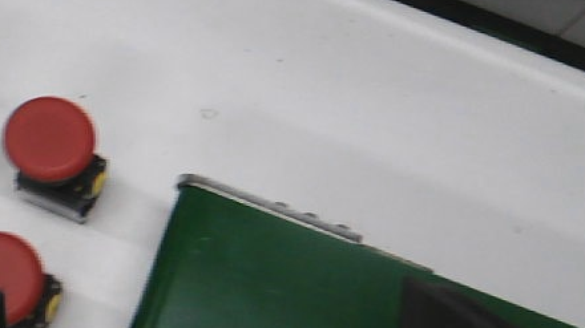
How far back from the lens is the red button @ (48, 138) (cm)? I'd estimate 27.1 cm.
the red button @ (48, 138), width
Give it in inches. The red button @ (48, 138): about 1.4 in.
